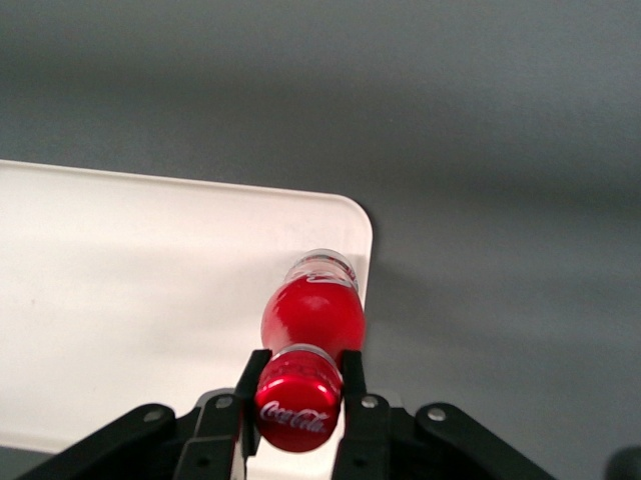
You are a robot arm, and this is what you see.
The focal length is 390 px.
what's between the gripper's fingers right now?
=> a red coca-cola bottle
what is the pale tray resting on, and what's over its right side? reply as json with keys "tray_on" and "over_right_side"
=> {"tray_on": "grey surface", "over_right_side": "red bottle"}
Report the depth value at the bottle near (312, 318). A rough figure will do.
=> about 17 cm
i need the depth for the spot at pixel (110, 464)
A rough figure will do.
=> about 9 cm
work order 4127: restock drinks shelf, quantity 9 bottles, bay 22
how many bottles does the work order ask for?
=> 9 bottles
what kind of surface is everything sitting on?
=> a plain grey surface
Determine whether the cream-white tray near (140, 300) is located at a distance greater than 59 cm from the camera. Return a boolean.
=> false
Could you estimate how far the spot at pixel (65, 38) is from the camera? A rough figure will do.
=> about 32 cm
